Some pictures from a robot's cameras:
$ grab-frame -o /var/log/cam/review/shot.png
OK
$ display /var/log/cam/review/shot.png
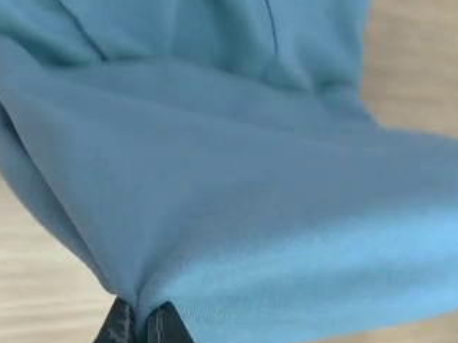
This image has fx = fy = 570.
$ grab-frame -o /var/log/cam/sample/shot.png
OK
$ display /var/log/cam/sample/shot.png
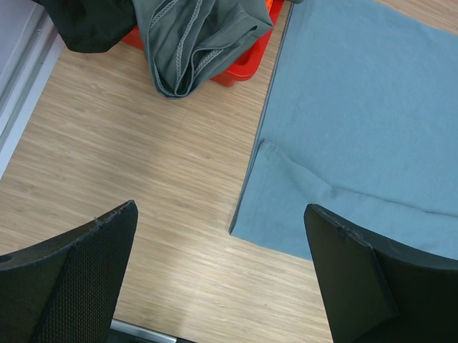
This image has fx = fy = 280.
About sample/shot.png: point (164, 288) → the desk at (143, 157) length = 16.4 centimeters.
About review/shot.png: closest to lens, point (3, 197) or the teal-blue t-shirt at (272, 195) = The teal-blue t-shirt at (272, 195).
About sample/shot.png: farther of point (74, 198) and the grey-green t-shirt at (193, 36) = Point (74, 198).
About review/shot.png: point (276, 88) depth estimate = 35.9 centimeters.
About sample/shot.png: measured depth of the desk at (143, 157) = 35.1 centimeters.
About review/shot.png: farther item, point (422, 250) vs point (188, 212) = Point (422, 250).
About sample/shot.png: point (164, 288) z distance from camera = 34.2 centimeters.
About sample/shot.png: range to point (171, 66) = 28.3 centimeters.
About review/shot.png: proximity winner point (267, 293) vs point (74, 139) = Point (267, 293).
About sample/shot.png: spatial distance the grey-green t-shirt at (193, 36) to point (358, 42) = 27.5 centimeters.
